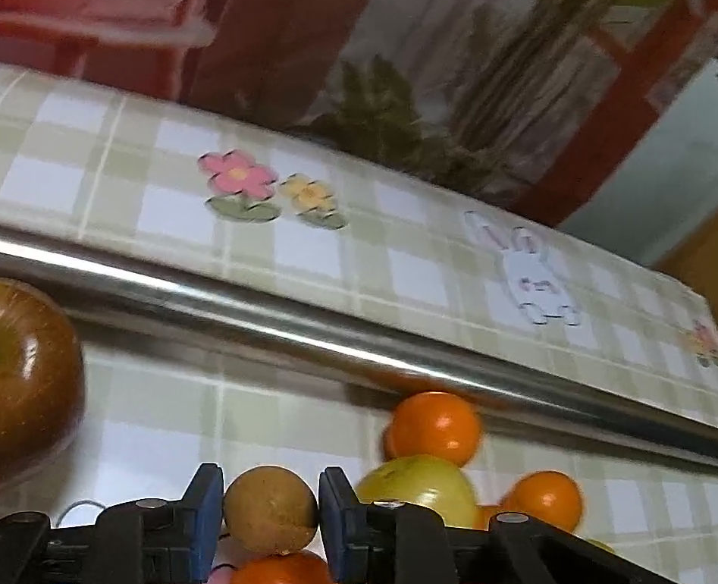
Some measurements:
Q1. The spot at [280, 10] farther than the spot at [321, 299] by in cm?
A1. 18.3

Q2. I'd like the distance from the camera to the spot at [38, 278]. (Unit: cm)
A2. 18.3

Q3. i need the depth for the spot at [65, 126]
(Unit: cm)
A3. 27.0

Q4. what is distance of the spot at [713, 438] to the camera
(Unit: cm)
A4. 35.7

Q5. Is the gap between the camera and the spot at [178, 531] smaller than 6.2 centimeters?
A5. no

